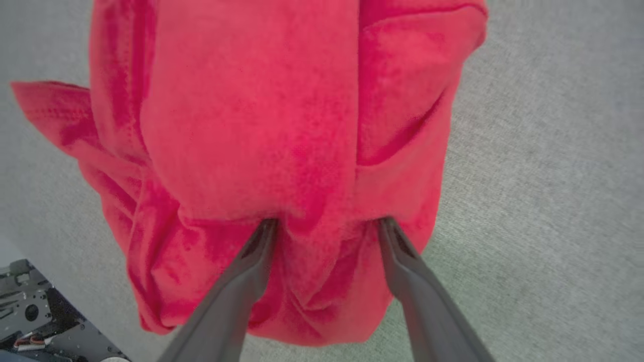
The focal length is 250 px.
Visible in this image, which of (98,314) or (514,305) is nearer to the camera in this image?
(514,305)

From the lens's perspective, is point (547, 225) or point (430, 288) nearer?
point (430, 288)

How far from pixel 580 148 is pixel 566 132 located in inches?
0.45

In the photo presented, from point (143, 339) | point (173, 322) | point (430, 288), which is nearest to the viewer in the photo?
point (430, 288)

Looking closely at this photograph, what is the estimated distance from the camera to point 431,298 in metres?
0.068

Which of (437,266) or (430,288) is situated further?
(437,266)

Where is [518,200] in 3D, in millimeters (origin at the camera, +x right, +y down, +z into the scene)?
(104, 10, 129)

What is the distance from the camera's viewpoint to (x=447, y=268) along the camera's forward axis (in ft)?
0.416

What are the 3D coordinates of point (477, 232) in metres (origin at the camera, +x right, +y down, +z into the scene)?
(0.081, 0.027, 0.128)

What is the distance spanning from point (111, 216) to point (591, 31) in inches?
12.19

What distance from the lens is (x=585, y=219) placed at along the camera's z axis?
0.126 metres

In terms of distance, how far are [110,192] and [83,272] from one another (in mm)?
68

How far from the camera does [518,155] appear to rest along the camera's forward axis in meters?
0.133

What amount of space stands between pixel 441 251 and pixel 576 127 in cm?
10.5

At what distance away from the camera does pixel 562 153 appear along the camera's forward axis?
132mm

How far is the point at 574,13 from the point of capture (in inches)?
6.00

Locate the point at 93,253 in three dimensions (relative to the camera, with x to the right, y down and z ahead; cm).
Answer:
(-13.9, 4.5, 14.9)

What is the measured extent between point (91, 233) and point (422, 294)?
189 millimetres

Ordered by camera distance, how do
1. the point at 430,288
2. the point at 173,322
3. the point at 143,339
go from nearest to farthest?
the point at 430,288, the point at 173,322, the point at 143,339

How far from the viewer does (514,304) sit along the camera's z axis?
122 mm

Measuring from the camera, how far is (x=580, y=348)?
0.117m

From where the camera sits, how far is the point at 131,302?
14.3 centimetres

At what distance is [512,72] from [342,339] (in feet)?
0.567
